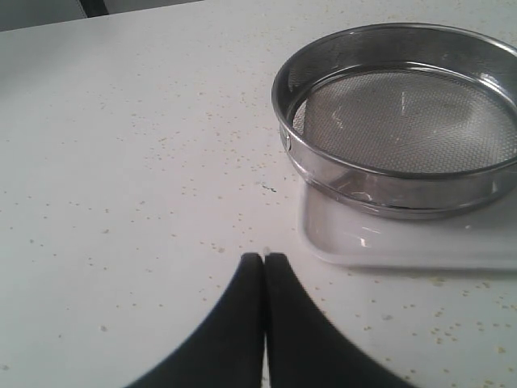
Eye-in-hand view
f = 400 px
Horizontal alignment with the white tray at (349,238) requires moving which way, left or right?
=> Right
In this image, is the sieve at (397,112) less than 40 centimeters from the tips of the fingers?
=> Yep
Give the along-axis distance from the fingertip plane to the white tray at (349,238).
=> 6 inches
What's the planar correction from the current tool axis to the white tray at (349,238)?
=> Right by 2 inches; down by 3 inches
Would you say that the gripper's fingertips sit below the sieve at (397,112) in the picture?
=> Yep
